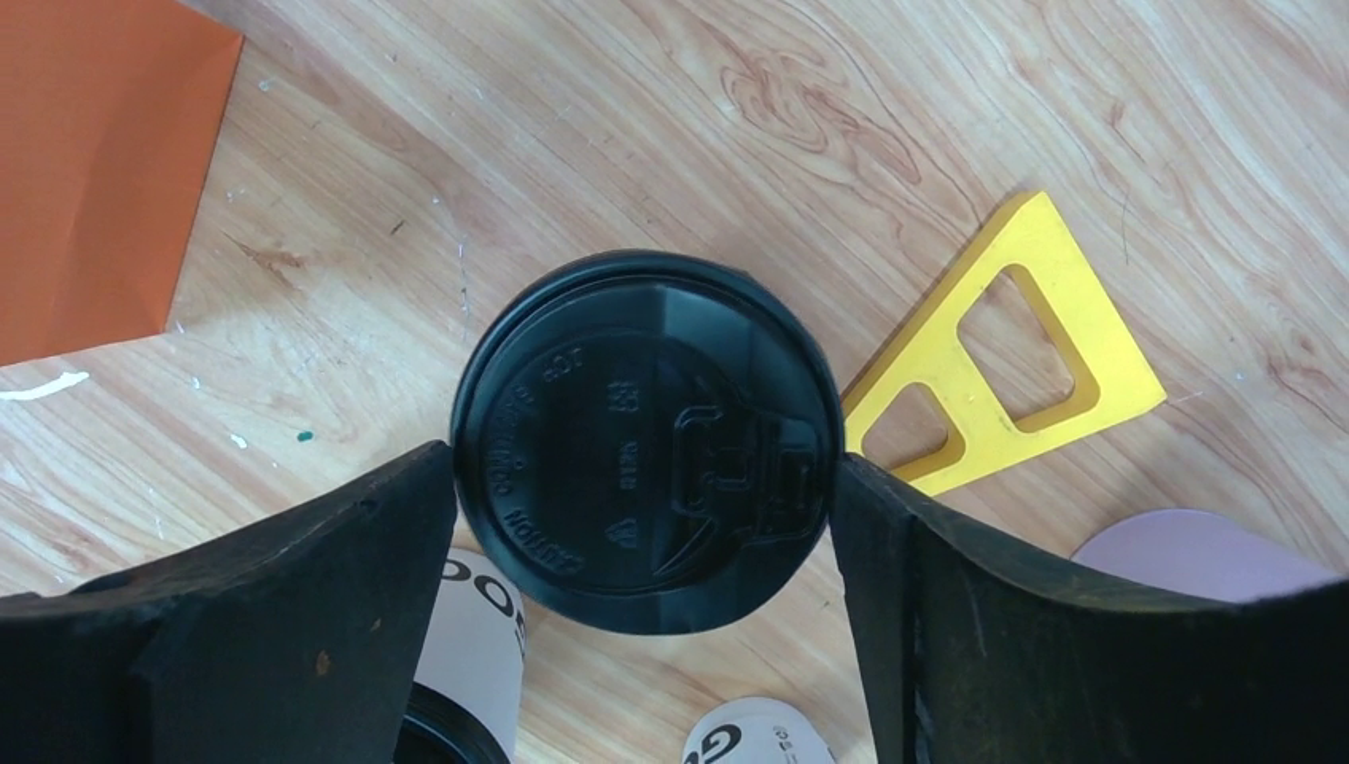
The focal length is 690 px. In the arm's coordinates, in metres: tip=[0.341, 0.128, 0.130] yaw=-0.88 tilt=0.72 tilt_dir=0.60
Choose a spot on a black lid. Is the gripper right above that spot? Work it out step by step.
Black lid: at (648, 422)
Where the gripper would land: (640, 460)
Offset right in the image ≈ 0.001 m
Offset up in the image ≈ 0.011 m
Image right, in the arm's axes = (cos(yaw), sin(yaw)) = (cos(-0.88), sin(-0.88)) = (0.637, -0.771)
Image up, in the arm's axes = (-sin(yaw), cos(yaw)) = (0.771, 0.637)
Move = offset right × image right + offset up × image up = 0.001 × (0.637, -0.771) + 0.011 × (0.771, 0.637) = (0.009, 0.006) m
Goal = tip + move = (0.341, 0.128) + (0.009, 0.006) = (0.350, 0.134) m
Distance to move = √(0.009² + 0.006²) = 0.011 m
Lined up (within 0.02 m)? 0.011 < 0.02, so yes
